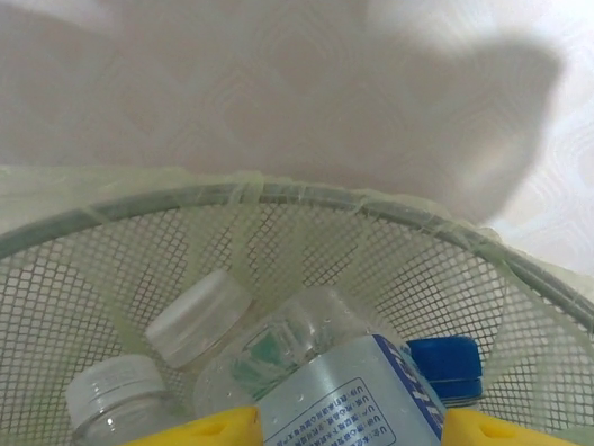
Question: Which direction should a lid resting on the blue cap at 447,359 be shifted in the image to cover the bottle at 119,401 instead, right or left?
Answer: left

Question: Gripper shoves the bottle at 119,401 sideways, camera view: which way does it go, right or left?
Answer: left

